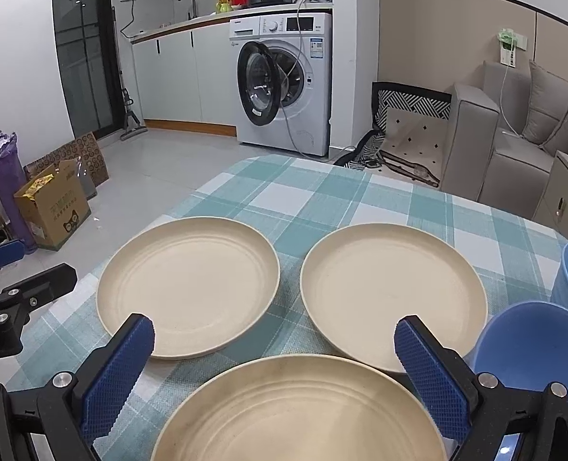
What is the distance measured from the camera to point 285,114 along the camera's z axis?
158.3cm

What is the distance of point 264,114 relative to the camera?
1.426 m

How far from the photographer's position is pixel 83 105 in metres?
1.832

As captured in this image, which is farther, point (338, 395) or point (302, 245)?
point (302, 245)

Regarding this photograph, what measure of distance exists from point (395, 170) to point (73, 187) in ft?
5.521

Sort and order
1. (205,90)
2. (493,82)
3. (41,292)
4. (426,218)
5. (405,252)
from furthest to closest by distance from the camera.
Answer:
(205,90)
(493,82)
(426,218)
(405,252)
(41,292)

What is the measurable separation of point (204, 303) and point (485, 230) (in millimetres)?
404

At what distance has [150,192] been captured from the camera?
4.713ft

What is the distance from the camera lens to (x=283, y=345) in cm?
24.2

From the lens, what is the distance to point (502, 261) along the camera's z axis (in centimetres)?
31.5

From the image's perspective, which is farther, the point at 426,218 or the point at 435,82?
the point at 435,82

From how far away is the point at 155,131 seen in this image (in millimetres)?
2321

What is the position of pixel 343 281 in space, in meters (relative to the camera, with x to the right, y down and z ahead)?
(0.062, 0.054, 0.300)

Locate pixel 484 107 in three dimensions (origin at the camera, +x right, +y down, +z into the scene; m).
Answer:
(0.791, -0.483, 0.877)

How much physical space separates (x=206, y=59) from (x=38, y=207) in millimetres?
1439

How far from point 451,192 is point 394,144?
2.628 feet

